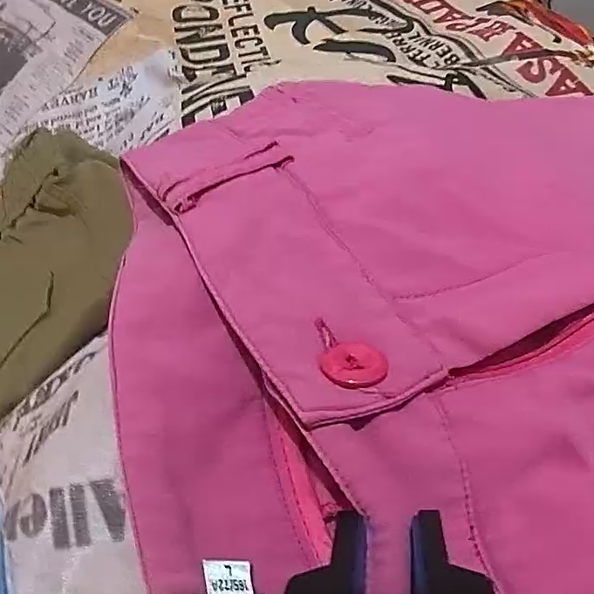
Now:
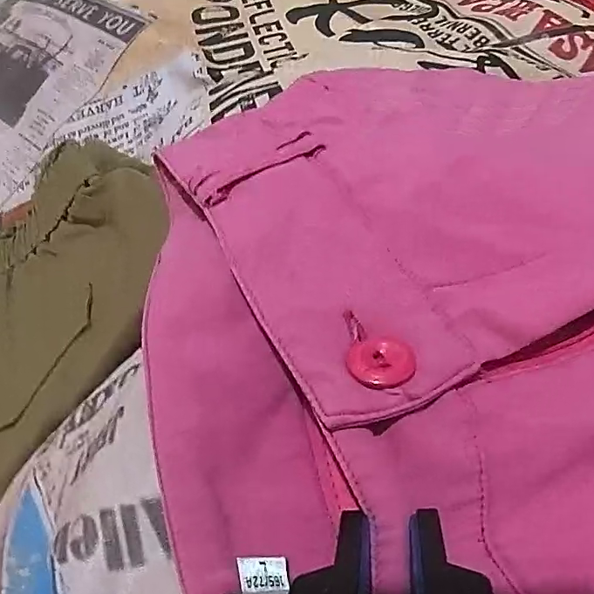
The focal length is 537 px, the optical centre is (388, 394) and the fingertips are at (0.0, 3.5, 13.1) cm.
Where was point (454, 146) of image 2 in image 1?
[420, 162]
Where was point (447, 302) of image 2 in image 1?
[413, 312]
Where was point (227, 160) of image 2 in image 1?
[196, 167]
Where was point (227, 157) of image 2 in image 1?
[196, 164]
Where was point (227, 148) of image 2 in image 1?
[196, 155]
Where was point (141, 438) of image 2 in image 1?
[94, 422]
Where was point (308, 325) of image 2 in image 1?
[280, 330]
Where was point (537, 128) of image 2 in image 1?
[501, 148]
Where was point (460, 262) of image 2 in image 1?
[425, 274]
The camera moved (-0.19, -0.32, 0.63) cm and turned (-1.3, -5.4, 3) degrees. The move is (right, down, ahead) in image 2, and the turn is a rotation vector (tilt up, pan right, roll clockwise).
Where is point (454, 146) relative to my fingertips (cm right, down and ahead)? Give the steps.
Same point in image 1: (420, 162)
Lens distortion: too large to triangulate
Depth by eye ~ 18.1 cm
Right of the camera ~ 2.4 cm
Down from the camera ~ -9.1 cm
From the fingertips = (right, down, depth) - fingertips = (2.4, -9.1, 18.1) - (0.0, 3.5, 13.1) = (2.4, -12.6, 5.0) cm
If I closed now, would that point be between the fingertips? no
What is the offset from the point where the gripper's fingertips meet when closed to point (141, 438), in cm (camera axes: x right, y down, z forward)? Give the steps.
Same point in image 1: (94, 422)
Lens distortion: too large to triangulate
Depth by eye ~ 13.9 cm
Right of the camera ~ -6.9 cm
Down from the camera ~ 1.2 cm
From the fingertips = (right, down, depth) - fingertips = (-6.9, 1.2, 13.9) - (0.0, 3.5, 13.1) = (-6.9, -2.3, 0.8) cm
If I closed now, would that point be between the fingertips? no
